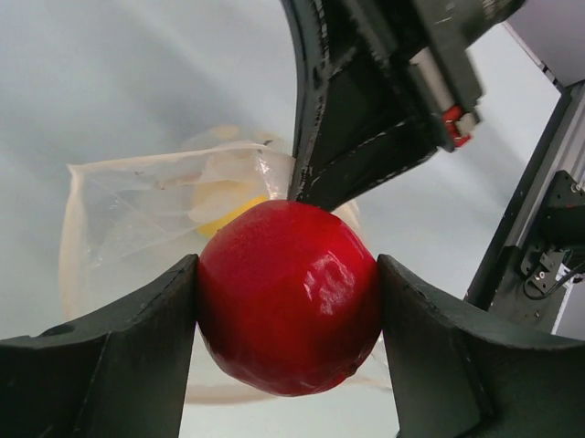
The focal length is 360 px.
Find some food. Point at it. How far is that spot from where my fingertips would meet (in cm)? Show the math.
Where the fingertips would meet: at (289, 260), depth ~ 14.9 cm
Food: at (289, 309), depth ~ 11.1 cm
Forward = object depth - fingertip depth = 11.1 - 14.9 = -3.8 cm
Right of the fingertips ~ 0.0 cm
Down from the fingertips ~ 1.1 cm
Total distance = sqrt(forward**2 + right**2 + down**2) = sqrt((-3.8)**2 + 0.0**2 + 1.1**2) = 4.0 cm
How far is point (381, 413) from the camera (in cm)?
39.3
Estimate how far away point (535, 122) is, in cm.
56.4
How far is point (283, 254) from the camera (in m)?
0.12
